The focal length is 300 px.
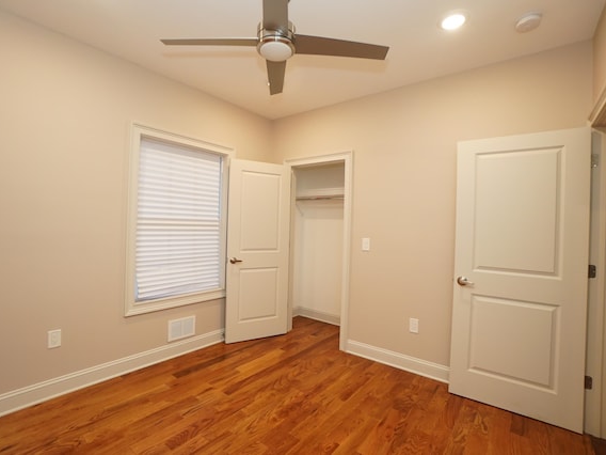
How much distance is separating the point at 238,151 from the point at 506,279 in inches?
116

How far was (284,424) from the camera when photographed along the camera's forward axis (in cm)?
198

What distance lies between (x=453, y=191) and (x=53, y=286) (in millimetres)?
3317

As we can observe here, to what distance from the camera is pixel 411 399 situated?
2323mm

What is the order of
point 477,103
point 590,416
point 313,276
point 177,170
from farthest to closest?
point 313,276
point 177,170
point 477,103
point 590,416

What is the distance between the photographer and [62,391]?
2.24 m

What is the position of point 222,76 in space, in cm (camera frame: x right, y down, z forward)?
(-77, -145, 282)

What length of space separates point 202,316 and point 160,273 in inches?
26.2

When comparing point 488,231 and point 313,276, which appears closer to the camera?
point 488,231

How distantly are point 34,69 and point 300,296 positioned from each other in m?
3.73

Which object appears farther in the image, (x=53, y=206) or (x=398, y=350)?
(x=398, y=350)

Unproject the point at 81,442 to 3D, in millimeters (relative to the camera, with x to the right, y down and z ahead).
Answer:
(-1320, 1281, 1747)

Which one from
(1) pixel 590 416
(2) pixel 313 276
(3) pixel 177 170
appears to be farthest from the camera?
(2) pixel 313 276

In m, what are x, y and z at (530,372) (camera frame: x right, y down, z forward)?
(1.64, 1.04, 2.15)

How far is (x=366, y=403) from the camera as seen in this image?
89.1 inches

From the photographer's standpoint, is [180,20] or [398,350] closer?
[180,20]

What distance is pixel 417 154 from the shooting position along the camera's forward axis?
2815 mm

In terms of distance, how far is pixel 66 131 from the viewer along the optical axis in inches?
88.5

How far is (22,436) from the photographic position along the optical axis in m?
1.79

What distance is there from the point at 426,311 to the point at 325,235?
181 cm

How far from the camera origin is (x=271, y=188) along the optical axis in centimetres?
355

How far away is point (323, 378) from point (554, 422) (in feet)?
5.40

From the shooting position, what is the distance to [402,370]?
2.82 meters
